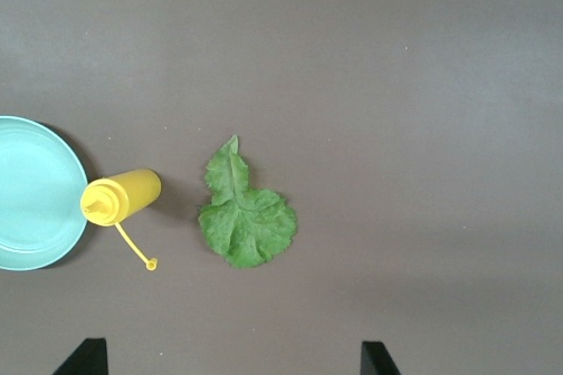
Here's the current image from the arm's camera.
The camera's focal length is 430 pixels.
Question: If the leaf were shoved straight toward the yellow squeeze bottle at 111,200, which way would it slide in the camera's view, left or right?
Answer: left

Question: Loading items starting from the right side of the image, is the leaf loaded after or before the yellow squeeze bottle at 111,200?
Answer: before

